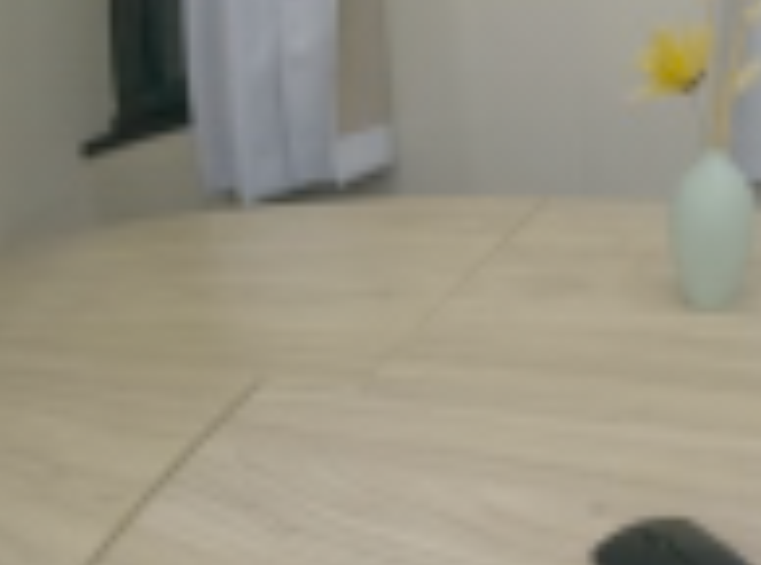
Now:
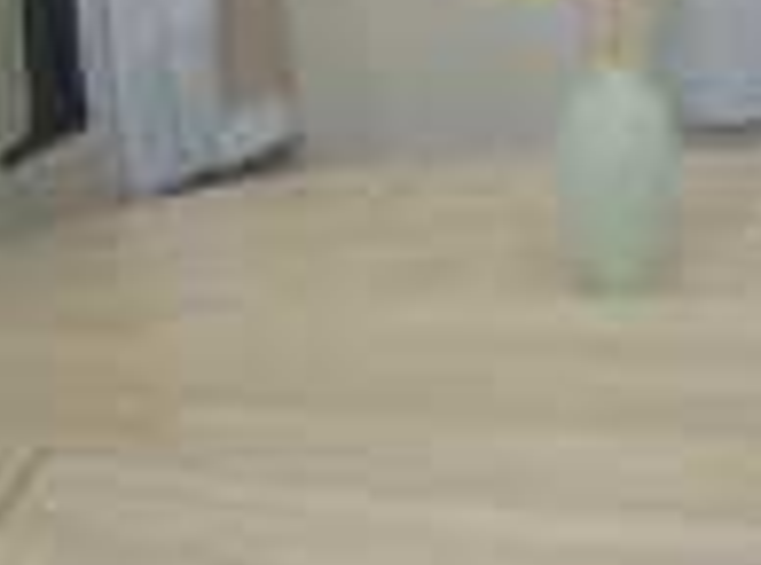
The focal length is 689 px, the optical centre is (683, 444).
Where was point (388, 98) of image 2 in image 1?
[481, 137]
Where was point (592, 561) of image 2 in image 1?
[708, 455]
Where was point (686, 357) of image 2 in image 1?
[757, 352]
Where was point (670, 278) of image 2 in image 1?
[743, 303]
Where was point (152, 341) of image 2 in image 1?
[335, 315]
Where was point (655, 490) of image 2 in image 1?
[742, 423]
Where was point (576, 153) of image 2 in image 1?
[690, 213]
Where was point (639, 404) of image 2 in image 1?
[729, 377]
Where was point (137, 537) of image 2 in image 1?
[373, 438]
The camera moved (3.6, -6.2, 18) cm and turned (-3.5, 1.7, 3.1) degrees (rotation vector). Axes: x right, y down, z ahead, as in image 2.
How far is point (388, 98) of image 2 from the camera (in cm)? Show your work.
Same point in image 1: (481, 137)
Lens distortion: too large to triangulate
Estimated depth ≈ 98.3 cm
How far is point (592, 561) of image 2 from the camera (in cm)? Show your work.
Same point in image 1: (708, 455)
Lens distortion: small
Without the rotation = (708, 455) rotated by (3.5, -1.7, -3.1) degrees = (687, 412)
Disparity in y = 412 - 561 = -149 px
Pixels from centre = 412 - 444 = -32 px
Depth = (focal length · move down - pixels from centre · move ahead) / disparity = (689 · (-6.2) - (-32) · 18) / (-149) = (-4271.8 - (-576)) / (-149) = -3695.8 / (-149) = 24.8 cm
